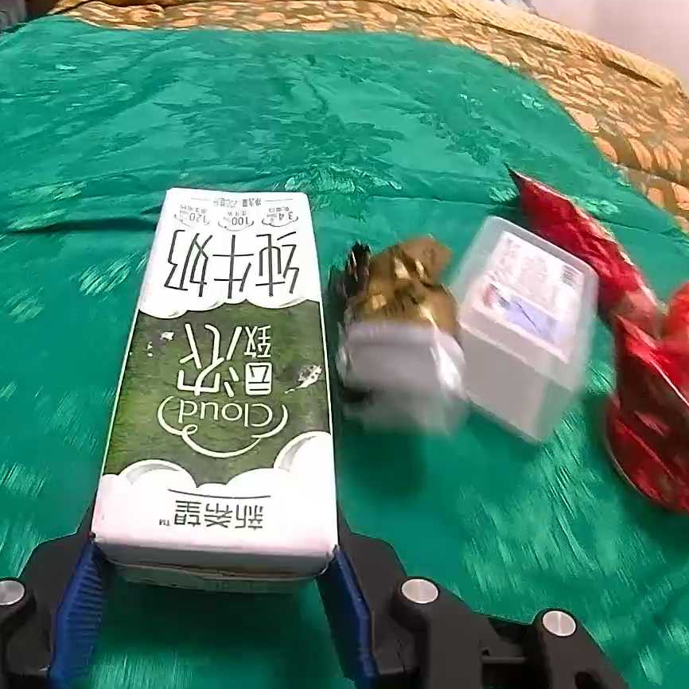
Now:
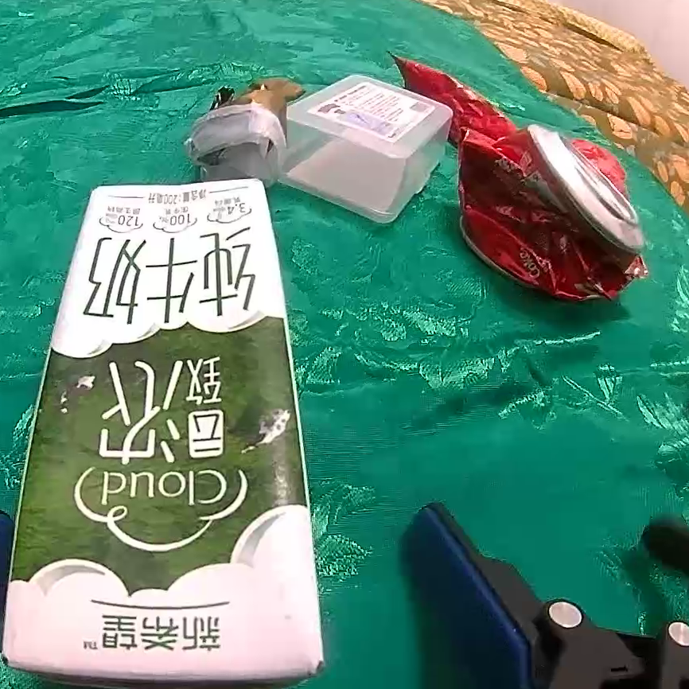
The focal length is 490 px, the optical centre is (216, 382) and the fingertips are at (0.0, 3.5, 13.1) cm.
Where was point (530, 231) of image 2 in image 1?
[668, 445]
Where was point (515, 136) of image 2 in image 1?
[676, 345]
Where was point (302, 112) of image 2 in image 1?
[471, 312]
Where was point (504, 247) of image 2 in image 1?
[644, 467]
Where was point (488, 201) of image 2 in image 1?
[634, 409]
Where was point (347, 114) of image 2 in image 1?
[511, 307]
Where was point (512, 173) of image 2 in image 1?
[674, 401]
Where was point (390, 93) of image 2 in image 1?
[534, 252]
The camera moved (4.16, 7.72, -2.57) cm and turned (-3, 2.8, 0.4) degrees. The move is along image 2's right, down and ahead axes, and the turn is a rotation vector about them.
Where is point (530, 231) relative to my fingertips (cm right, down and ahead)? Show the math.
Match in image 1: (668, 445)
Lens distortion: too large to triangulate
Depth ≈ 15.4 cm
Right of the camera ≈ 12.1 cm
Down from the camera ≈ -5.9 cm
Offset = (right, down, depth) - fingertips = (12.1, -5.9, 15.4) - (0.0, 3.5, 13.1) = (12.1, -9.4, 2.3) cm
Is that point where the fingertips would close? no
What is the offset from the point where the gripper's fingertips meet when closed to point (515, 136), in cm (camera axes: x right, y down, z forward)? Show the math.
Match in image 1: (676, 345)
Lens distortion: too large to triangulate
Depth ≈ 14.9 cm
Right of the camera ≈ 11.8 cm
Down from the camera ≈ -9.8 cm
Offset = (right, down, depth) - fingertips = (11.8, -9.8, 14.9) - (0.0, 3.5, 13.1) = (11.8, -13.3, 1.8) cm
Is that point where the fingertips would close? no
